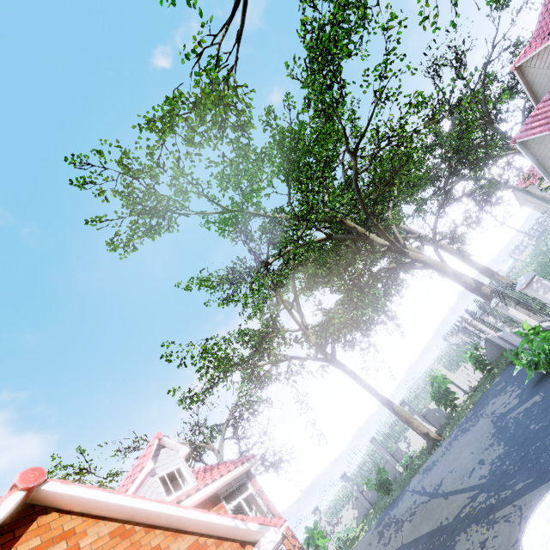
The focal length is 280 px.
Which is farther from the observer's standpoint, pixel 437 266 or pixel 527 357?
pixel 437 266

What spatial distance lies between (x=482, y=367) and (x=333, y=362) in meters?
8.10

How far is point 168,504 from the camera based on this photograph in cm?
458

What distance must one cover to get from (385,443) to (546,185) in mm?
62233

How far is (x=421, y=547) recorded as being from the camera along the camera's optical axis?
28.2 feet

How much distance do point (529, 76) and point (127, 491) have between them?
34106 mm

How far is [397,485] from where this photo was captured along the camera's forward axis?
16672 mm

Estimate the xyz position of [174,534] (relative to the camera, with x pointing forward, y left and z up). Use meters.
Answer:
(4.54, 1.65, -4.28)

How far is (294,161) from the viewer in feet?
51.2

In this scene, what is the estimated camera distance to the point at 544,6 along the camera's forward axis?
1652 centimetres

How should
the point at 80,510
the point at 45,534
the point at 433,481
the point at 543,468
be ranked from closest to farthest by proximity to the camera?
the point at 45,534 → the point at 80,510 → the point at 543,468 → the point at 433,481

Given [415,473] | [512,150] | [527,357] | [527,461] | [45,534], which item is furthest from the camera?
[512,150]

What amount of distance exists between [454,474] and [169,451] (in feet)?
39.3

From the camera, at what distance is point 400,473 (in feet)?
57.5

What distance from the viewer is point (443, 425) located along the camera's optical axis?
16.6 metres

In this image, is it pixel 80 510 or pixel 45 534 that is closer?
pixel 45 534

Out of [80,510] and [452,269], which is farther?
[452,269]

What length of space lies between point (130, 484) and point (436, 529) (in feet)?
38.0

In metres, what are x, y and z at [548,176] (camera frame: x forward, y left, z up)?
(18.88, -18.79, 6.75)

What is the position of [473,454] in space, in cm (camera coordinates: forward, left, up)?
(1019, -734, -664)

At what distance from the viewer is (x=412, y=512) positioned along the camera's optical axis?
11453mm

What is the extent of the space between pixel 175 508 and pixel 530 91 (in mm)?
30552

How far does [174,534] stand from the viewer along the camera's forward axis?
14.9 ft
